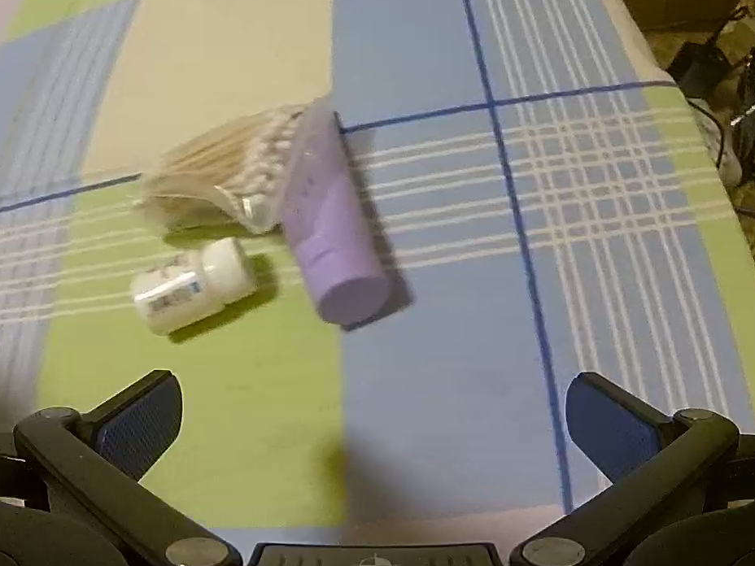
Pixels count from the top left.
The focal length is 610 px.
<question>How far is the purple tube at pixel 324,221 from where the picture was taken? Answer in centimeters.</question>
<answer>around 22.9 cm</answer>
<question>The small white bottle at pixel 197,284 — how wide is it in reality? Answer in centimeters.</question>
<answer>around 2.7 cm</answer>
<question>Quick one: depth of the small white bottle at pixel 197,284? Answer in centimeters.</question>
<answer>around 23.2 cm</answer>
